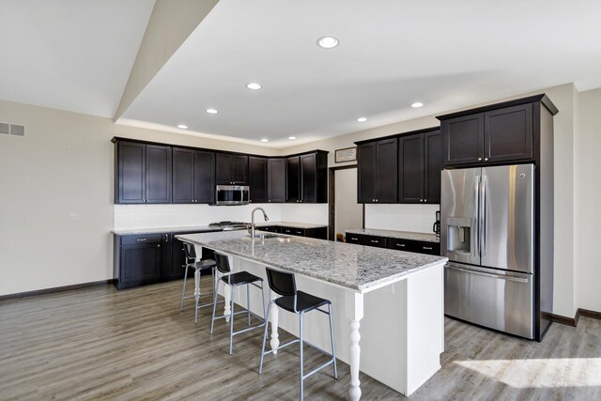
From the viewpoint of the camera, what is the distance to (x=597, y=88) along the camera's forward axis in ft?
11.3

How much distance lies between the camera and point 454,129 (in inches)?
139

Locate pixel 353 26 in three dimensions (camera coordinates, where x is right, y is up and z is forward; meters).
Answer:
(0.39, 1.28, 2.17)

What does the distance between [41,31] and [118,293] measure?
137 inches

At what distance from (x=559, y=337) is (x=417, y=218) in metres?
2.13

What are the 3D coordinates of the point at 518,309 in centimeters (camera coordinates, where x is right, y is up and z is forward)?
(224, -112, 303)

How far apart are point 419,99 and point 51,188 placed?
5.43 m

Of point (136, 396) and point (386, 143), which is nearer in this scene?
point (136, 396)

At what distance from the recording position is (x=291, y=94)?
3561mm

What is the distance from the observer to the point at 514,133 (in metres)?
3.11

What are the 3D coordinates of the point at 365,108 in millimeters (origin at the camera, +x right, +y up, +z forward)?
(914, 1289, 4129)

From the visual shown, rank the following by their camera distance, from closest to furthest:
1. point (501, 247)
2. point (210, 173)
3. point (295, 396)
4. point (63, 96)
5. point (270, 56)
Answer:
point (295, 396) → point (270, 56) → point (501, 247) → point (63, 96) → point (210, 173)

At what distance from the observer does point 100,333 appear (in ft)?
10.3

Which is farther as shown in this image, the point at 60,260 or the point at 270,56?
the point at 60,260

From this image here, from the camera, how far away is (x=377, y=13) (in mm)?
2020

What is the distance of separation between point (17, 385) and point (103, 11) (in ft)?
11.4

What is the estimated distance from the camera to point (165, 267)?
16.4ft

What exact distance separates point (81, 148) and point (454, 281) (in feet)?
18.8

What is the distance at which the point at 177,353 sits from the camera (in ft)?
8.96

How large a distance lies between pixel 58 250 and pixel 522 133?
6332 mm

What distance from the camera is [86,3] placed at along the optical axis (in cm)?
293

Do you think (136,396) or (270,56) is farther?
(270,56)

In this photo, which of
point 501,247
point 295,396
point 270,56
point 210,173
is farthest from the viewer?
point 210,173
